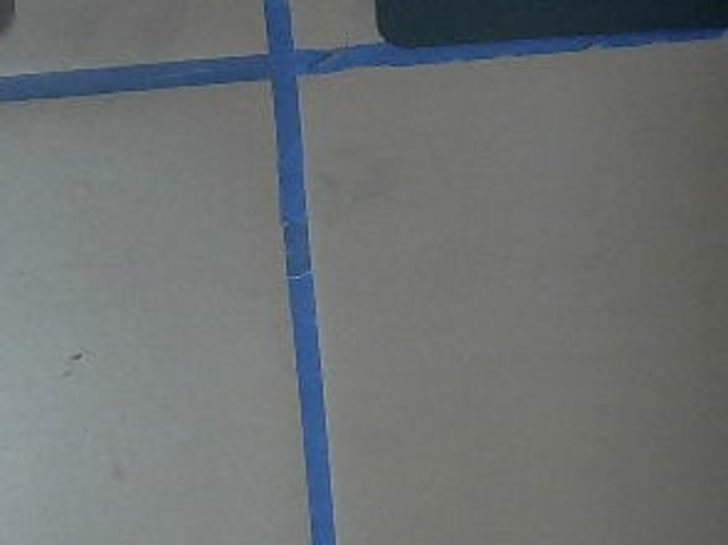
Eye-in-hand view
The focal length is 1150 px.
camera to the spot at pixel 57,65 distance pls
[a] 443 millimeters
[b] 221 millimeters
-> a
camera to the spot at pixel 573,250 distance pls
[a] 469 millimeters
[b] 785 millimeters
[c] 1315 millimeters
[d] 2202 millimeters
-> a
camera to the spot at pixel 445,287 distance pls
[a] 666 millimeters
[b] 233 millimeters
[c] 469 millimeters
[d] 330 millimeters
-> c
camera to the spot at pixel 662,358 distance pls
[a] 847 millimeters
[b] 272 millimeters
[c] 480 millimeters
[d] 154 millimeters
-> c
